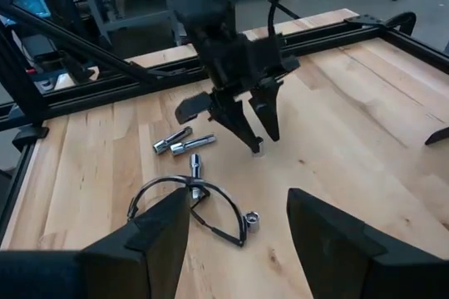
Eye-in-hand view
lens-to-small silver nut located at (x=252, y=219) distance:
293 mm
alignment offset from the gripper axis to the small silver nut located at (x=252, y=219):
right by 31 mm and down by 118 mm
